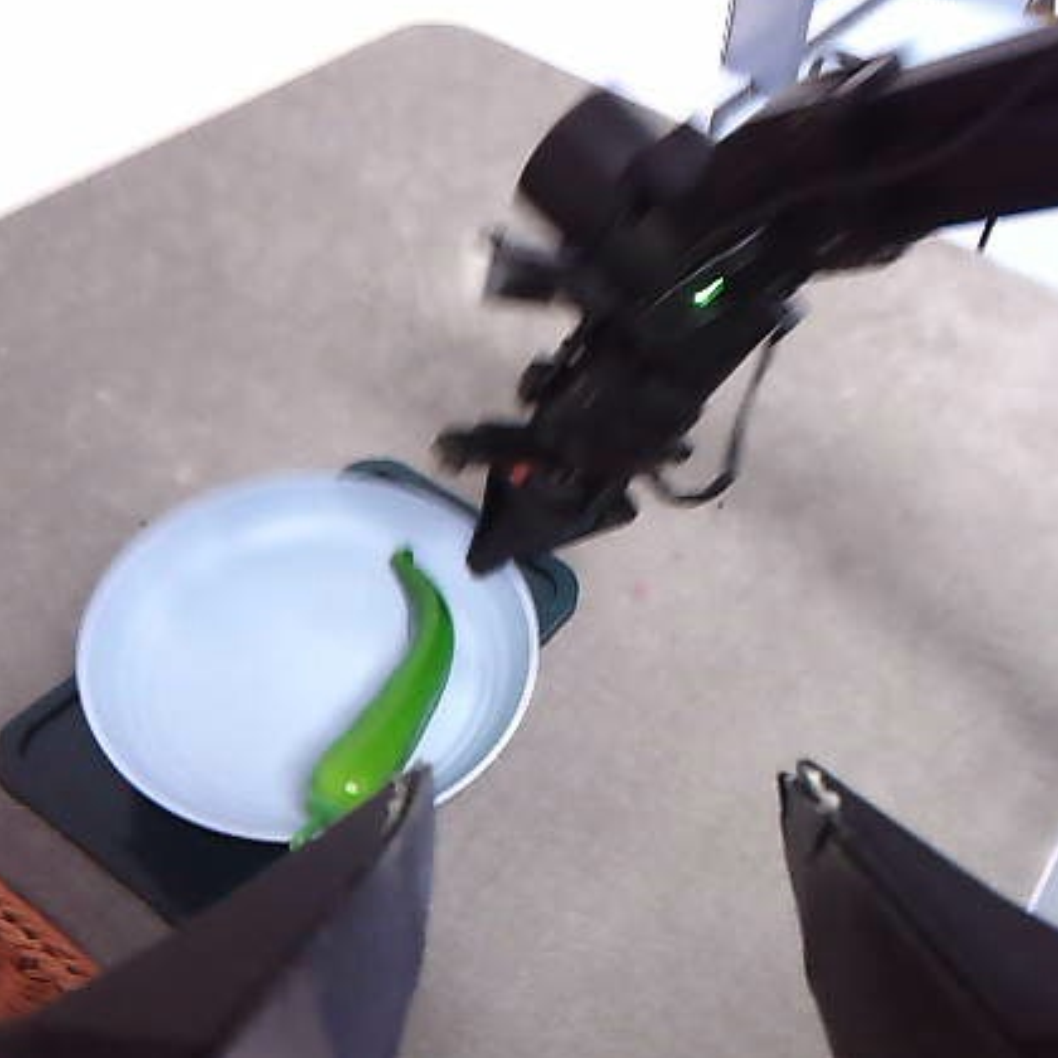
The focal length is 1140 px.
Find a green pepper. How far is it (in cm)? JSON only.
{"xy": [374, 746], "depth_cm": 52.4}
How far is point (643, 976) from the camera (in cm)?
50.1
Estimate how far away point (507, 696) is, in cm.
54.8
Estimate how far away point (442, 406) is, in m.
0.727
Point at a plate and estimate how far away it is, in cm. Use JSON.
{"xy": [245, 625], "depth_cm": 57.8}
